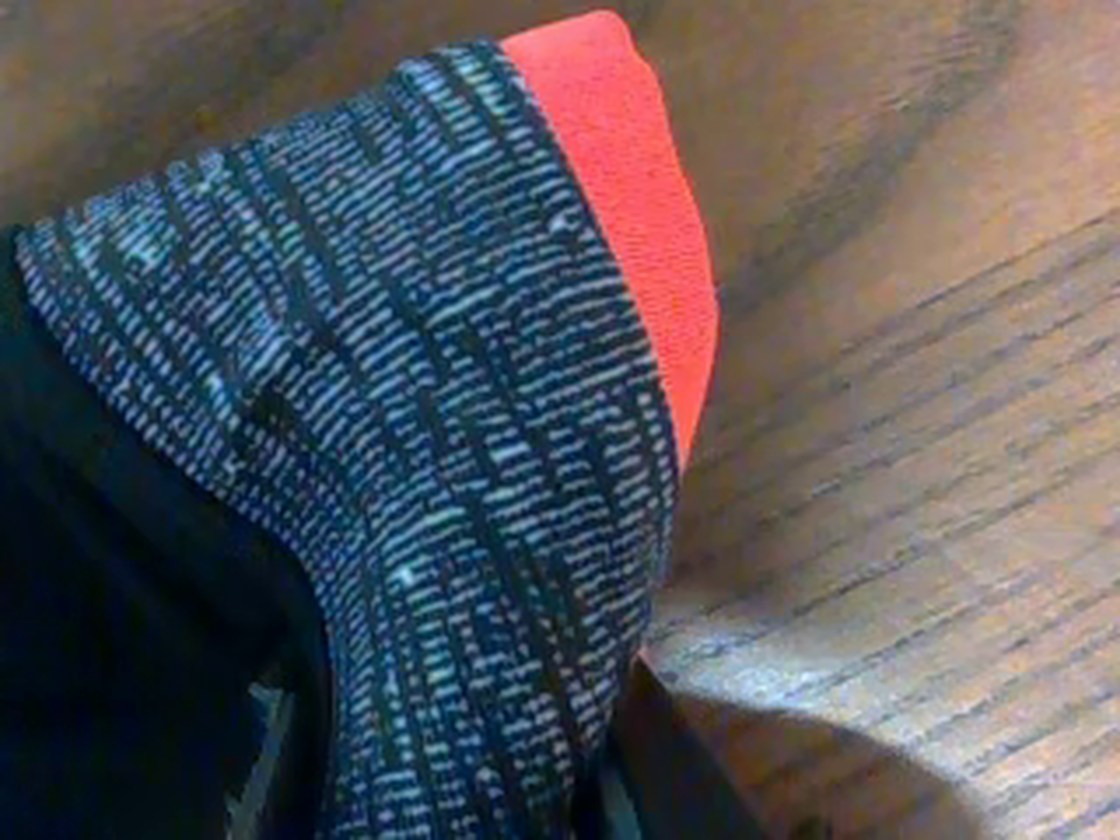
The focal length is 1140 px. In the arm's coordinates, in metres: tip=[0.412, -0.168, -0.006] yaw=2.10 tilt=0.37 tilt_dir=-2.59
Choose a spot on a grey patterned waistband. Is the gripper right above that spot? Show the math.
Grey patterned waistband: pixel (418, 365)
Where the gripper would land: (435, 706)
Offset right in the picture ≈ -0.002 m
Offset up in the picture ≈ 0.030 m
Picture right, in the arm's axes = (cos(yaw), sin(yaw)) = (cos(2.10), sin(2.10)) = (-0.505, 0.863)
Picture up, in the arm's axes = (-sin(yaw), cos(yaw)) = (-0.863, -0.505)
Move = offset right × picture right + offset up × picture up = -0.002 × (-0.505, 0.863) + 0.030 × (-0.863, -0.505) = (-0.025, -0.017) m
Goal = tip + move = (0.412, -0.168) + (-0.025, -0.017) = (0.387, -0.185) m
Length of the move = √((-0.025)² + (-0.017)²) = 0.030 m
Lined up (within 0.02 m)? 0.030 ≥ 0.02, so no
